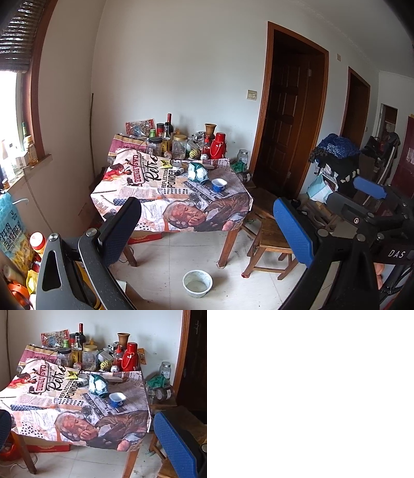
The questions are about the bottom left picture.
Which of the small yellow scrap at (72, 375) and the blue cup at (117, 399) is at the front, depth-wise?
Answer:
The blue cup, by the look of it.
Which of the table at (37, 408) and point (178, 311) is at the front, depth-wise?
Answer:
The table at (37, 408), by the look of it.
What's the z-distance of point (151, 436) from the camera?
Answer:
Estimated at 156.5 cm.
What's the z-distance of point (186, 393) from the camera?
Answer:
That's 224.7 cm.
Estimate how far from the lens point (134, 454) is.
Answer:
Around 84.1 cm.
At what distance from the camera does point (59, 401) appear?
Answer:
Maybe 78.4 cm.
